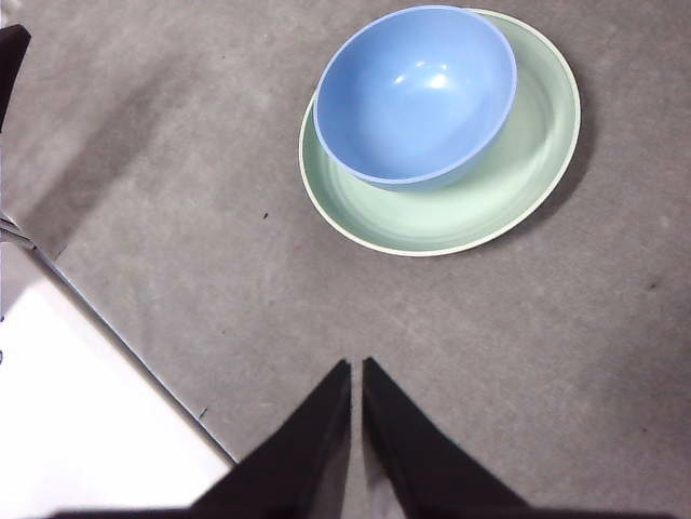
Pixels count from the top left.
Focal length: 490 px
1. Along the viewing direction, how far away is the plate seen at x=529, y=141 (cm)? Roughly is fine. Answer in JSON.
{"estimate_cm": 34}
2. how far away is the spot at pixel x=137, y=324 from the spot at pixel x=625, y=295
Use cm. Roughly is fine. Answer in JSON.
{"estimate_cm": 36}
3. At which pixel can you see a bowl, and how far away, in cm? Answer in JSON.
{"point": [416, 92], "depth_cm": 38}
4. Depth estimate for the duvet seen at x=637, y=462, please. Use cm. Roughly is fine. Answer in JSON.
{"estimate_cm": null}
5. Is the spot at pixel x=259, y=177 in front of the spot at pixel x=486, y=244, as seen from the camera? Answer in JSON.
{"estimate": false}
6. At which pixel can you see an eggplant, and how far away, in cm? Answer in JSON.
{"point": null, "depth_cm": null}
